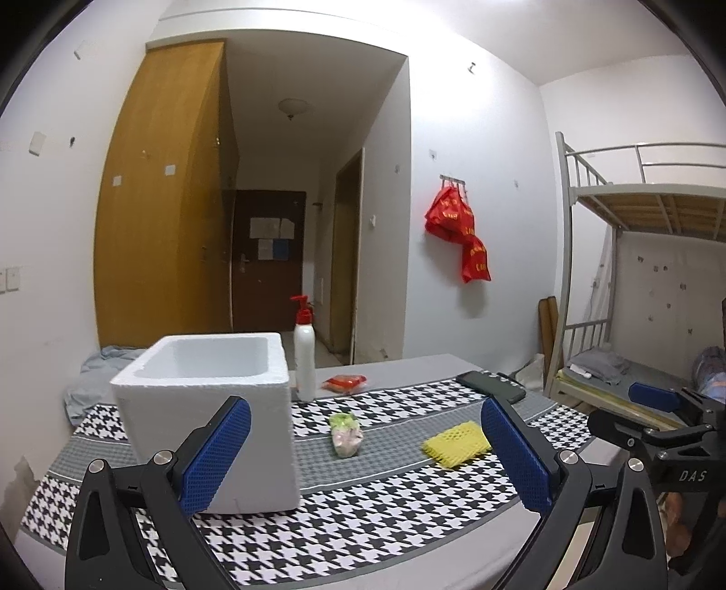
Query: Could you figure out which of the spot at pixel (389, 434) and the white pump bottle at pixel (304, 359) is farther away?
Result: white pump bottle at pixel (304, 359)
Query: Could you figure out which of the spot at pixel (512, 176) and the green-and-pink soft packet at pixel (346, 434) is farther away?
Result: spot at pixel (512, 176)
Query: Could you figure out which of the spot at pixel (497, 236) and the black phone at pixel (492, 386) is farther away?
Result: spot at pixel (497, 236)
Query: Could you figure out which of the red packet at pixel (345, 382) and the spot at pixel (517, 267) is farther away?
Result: spot at pixel (517, 267)
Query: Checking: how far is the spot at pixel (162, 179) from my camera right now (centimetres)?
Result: 107.1
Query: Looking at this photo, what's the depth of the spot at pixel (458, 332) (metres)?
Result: 1.780
